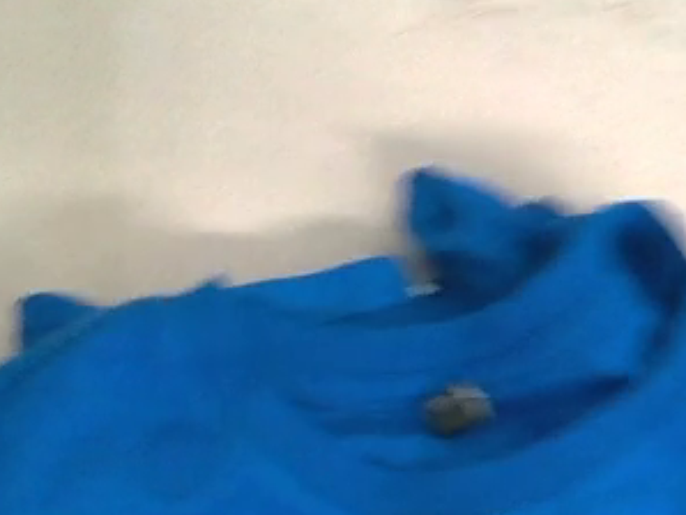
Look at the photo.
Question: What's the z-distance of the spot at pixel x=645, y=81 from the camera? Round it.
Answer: 39 cm

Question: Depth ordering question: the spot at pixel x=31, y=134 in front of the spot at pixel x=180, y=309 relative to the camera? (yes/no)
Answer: no

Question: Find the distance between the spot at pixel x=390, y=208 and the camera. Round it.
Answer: 34 cm

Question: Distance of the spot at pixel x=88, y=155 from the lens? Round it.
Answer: 32 cm

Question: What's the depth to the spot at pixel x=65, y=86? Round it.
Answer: 33 cm

